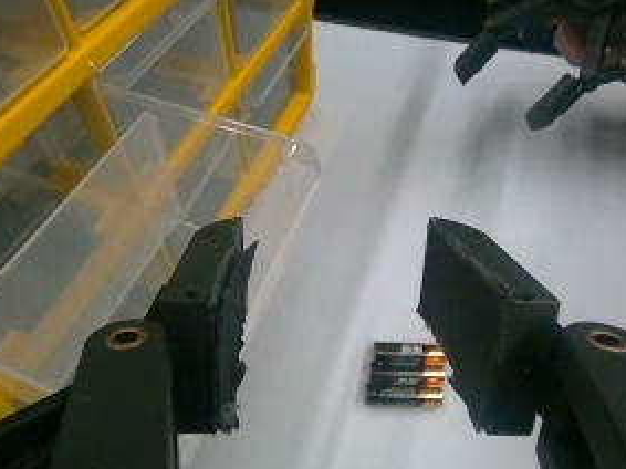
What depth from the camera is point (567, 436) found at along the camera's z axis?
70 millimetres

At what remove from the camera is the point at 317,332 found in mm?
352

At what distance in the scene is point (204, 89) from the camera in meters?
0.308

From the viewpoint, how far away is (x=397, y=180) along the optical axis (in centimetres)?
44.5

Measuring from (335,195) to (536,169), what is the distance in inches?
7.56

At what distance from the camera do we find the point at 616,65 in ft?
1.082

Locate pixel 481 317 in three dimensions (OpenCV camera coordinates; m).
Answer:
(0.028, 0.014, 0.081)

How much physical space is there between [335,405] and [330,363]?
0.029 meters

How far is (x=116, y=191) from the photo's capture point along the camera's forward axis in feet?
0.644

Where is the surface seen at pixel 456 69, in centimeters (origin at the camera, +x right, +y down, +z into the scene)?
(11.9, -13.7, 40.0)

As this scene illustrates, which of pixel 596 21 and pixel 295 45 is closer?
pixel 596 21

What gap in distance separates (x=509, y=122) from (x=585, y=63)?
0.157 meters

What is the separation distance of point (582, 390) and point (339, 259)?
1.075 feet

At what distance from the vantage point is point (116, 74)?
0.705ft

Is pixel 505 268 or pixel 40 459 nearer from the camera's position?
pixel 40 459

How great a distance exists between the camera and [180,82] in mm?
279

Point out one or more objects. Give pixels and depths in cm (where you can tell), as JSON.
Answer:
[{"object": "drawer", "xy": [158, 228]}, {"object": "batteries", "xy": [405, 372], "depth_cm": 32.1}]

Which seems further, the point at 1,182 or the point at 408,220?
the point at 408,220
